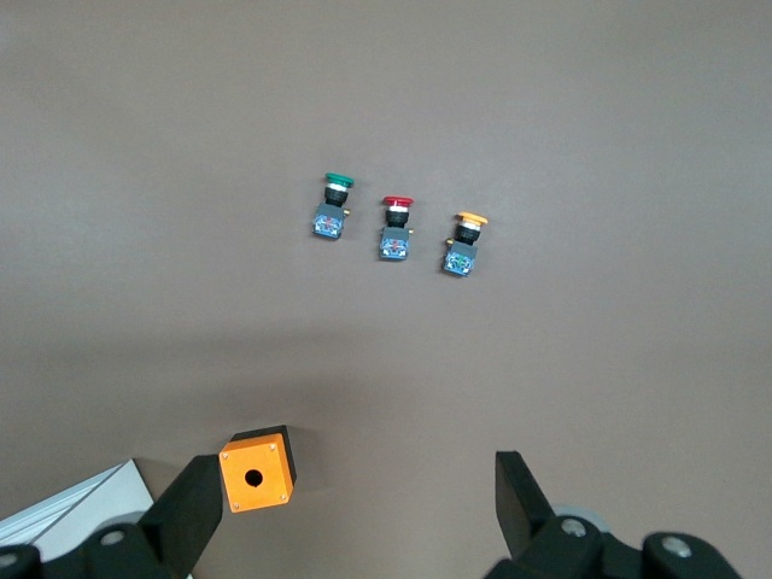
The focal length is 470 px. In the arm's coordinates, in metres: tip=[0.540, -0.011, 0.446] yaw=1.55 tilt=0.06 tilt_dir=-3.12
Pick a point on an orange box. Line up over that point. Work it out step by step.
Orange box: pixel (256, 461)
Spot straight below the gripper: (378, 318)
Error right in the picture ≈ -0.149 m
Error up in the picture ≈ -0.164 m
Picture right, in the arm's axes = (cos(yaw), sin(yaw)) = (cos(1.55), sin(1.55)) = (0.021, 1.000)
Picture up, in the arm's axes = (-sin(yaw), cos(yaw)) = (-1.000, 0.021)
Move = error right × picture right + error up × picture up = -0.149 × (0.021, 1.000) + (-0.164) × (-1.000, 0.021) = (0.161, -0.152) m
Target = tip + move = (0.540, -0.011) + (0.161, -0.152) = (0.701, -0.163) m
Distance to move = √(0.161² + (-0.152)²) = 0.221 m
Lined up before the move (within 0.02 m)? 0.221 ≥ 0.02, so no
